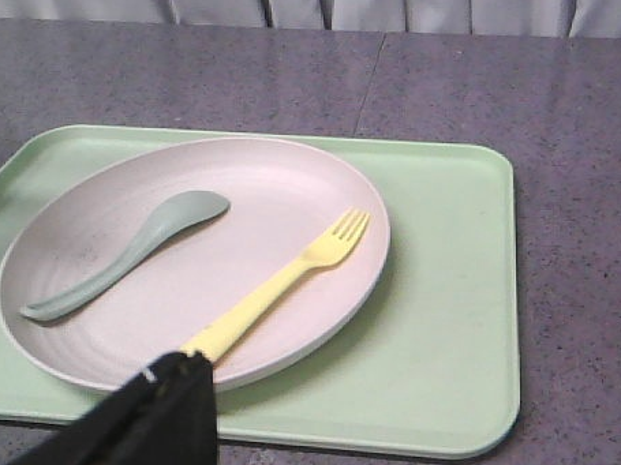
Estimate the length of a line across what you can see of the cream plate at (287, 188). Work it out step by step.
True size: about 21.8 cm
Opposite edges: (2, 263), (382, 263)
Size in pixels = 382 - 2 = 380 px
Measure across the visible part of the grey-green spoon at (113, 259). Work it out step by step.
True size: about 13.8 cm
Opposite edges: (28, 317), (214, 192)
Size in pixels = sqrt((214 - 28)^2 + (317 - 192)^2) = 224 px
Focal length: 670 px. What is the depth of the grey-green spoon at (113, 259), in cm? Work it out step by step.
Distance from the camera = focal length * true size / size in pixels = 670 * 13.8 / 224 = 41.3 cm
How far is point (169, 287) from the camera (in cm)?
41.0
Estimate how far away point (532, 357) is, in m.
0.372
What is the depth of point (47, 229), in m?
0.423
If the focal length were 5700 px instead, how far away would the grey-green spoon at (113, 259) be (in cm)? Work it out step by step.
Distance from the camera = focal length * true size / size in pixels = 5700 * 13.8 / 224 = 351.2 cm
